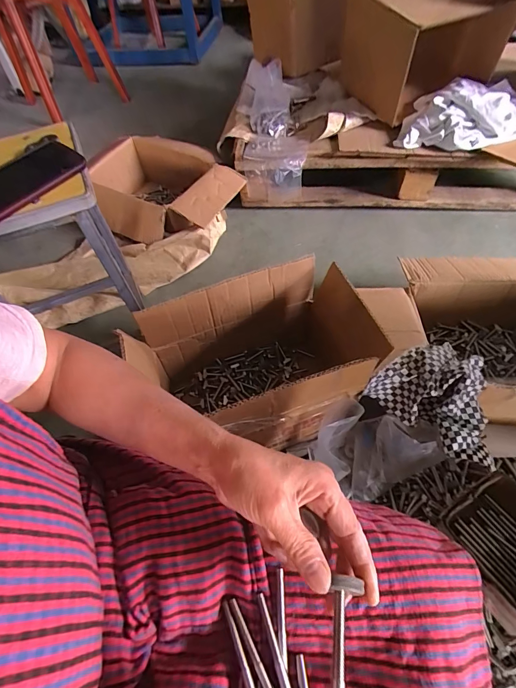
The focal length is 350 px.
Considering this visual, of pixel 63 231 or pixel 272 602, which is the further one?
pixel 63 231

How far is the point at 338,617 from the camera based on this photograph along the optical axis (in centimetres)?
22.1

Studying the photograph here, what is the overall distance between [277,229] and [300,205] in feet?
0.44

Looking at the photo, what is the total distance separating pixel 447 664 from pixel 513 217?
1255 mm

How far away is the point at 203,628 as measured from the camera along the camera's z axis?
296 millimetres

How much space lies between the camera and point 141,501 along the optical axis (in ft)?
1.06

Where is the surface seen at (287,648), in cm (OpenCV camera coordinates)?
(2.4, 24.9, 28.9)

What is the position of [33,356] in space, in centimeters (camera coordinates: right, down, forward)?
(-18.3, 1.0, 28.8)

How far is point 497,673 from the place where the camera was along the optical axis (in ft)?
1.60

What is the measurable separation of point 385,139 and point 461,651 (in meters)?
1.20

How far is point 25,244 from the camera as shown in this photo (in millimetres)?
1158

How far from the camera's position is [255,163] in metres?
1.08

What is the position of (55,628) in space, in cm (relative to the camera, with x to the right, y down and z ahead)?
(-11.0, 15.5, 19.2)

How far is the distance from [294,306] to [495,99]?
0.86m

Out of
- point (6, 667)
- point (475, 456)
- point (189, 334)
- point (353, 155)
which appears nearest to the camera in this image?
point (6, 667)

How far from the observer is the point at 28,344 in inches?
11.08

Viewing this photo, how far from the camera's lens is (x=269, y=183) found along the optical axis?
1.12 meters

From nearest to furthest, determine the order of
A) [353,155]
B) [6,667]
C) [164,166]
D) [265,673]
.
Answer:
[6,667] → [265,673] → [353,155] → [164,166]

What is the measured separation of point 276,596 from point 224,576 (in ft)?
0.15

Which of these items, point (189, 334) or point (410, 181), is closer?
point (189, 334)

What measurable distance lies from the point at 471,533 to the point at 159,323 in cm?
59.3

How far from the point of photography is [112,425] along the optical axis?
0.31 meters

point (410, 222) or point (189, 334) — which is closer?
point (189, 334)
